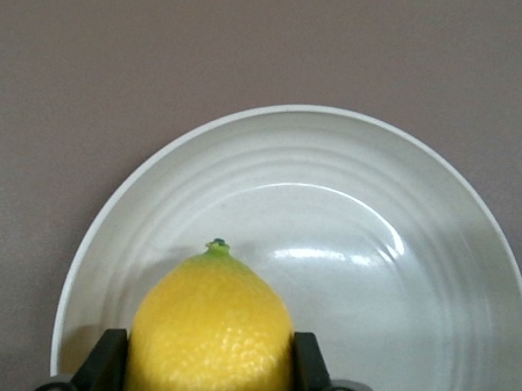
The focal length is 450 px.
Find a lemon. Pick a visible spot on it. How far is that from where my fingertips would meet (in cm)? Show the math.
Where the fingertips would meet: at (209, 366), depth ~ 16.4 cm
Lemon: at (210, 360), depth ~ 13.1 cm
Forward = object depth - fingertip depth = 13.1 - 16.4 = -3.3 cm
Right of the fingertips ~ 0.2 cm
Down from the fingertips ~ -1.5 cm
Distance = sqrt(forward**2 + right**2 + down**2) = sqrt((-3.3)**2 + 0.2**2 + (-1.5)**2) = 3.6 cm
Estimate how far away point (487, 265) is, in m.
0.204
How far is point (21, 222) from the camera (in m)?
0.186
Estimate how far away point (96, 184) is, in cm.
19.4
